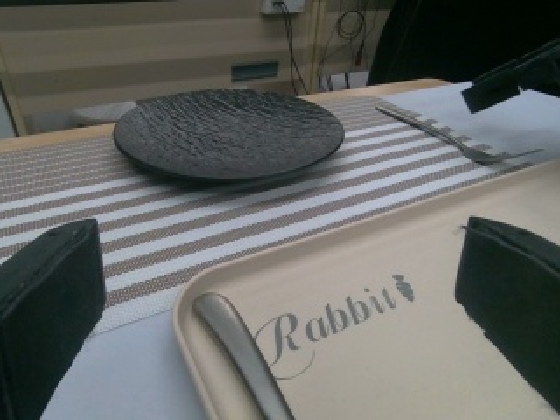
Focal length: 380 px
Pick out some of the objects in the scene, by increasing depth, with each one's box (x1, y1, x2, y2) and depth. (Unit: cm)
silver metal utensil: [192, 292, 294, 420], 18.6 cm
silver fork: [376, 105, 542, 164], 34.9 cm
black round plate: [114, 89, 345, 180], 36.5 cm

